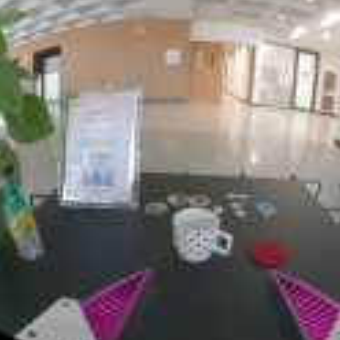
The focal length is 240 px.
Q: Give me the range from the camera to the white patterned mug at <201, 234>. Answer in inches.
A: 16.7 inches.
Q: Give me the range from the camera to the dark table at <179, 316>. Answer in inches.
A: 13.1 inches.
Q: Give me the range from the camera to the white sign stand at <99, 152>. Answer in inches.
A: 25.7 inches.
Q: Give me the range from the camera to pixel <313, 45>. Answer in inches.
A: 230.7 inches.
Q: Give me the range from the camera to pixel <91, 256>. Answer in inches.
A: 18.5 inches.
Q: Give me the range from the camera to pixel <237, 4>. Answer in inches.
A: 200.5 inches.
